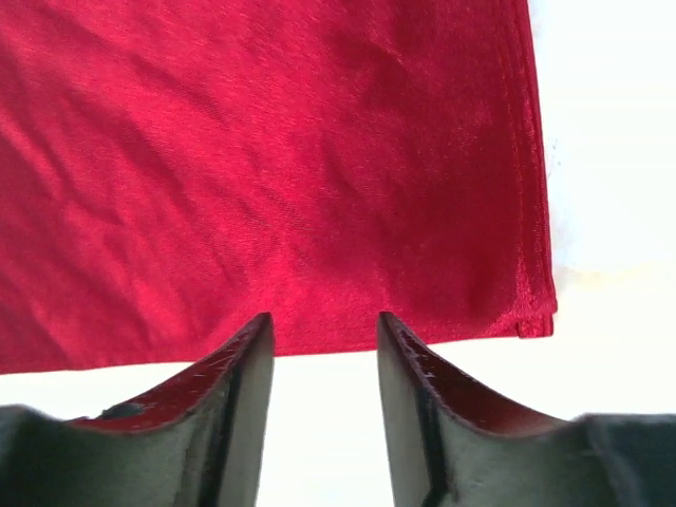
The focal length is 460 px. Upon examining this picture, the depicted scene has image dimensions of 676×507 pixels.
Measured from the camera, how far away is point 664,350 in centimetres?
14.3

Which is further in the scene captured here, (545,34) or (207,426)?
(545,34)

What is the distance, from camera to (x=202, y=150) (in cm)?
15.3

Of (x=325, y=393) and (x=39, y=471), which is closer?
(x=39, y=471)

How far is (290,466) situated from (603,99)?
220 mm

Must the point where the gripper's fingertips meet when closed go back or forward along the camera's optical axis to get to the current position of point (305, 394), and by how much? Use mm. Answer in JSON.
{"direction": "forward", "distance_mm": 57}

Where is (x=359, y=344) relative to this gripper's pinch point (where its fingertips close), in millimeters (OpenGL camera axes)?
(13, -14, -31)

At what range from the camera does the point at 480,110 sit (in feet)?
0.40

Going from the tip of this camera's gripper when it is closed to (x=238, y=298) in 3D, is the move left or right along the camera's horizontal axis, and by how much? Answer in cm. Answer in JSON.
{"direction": "left", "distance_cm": 3.6}

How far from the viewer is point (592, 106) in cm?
11.3

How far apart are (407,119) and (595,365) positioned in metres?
0.10

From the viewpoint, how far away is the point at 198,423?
6.4 cm

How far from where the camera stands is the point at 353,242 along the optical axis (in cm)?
15.5

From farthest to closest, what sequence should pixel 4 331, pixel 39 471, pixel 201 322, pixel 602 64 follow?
pixel 4 331
pixel 201 322
pixel 602 64
pixel 39 471

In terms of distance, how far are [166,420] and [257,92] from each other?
10.2 cm

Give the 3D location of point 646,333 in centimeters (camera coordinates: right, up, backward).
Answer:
(9.7, -2.5, -14.1)

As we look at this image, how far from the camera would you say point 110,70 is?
0.480 feet

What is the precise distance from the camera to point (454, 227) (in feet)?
0.46

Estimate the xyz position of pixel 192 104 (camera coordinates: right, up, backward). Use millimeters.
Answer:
(-46, 47, -144)

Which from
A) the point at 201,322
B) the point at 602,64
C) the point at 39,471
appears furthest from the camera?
the point at 201,322

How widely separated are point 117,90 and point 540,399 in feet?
0.60

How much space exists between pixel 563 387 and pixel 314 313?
0.10 metres

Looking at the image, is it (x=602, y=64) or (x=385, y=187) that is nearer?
(x=602, y=64)

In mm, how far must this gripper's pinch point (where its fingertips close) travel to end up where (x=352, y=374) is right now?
51

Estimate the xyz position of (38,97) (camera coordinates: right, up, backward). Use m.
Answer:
(-0.106, 0.055, -0.160)

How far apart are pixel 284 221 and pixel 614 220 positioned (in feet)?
0.33

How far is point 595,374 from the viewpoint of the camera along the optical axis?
15.6 centimetres
